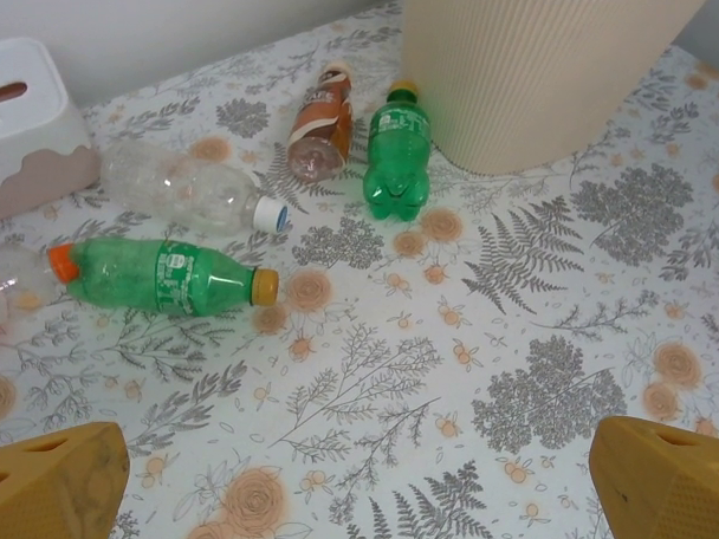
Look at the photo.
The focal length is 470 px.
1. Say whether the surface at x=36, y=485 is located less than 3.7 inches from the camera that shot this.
Yes.
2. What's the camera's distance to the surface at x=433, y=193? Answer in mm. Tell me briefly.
The range from the camera to the surface at x=433, y=193 is 479 millimeters.
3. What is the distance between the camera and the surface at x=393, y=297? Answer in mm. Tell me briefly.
The camera is separated from the surface at x=393, y=297 by 417 millimeters.
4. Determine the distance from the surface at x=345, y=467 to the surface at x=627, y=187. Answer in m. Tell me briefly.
The distance of the surface at x=345, y=467 from the surface at x=627, y=187 is about 0.411 meters.
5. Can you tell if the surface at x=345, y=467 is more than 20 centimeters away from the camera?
Yes.
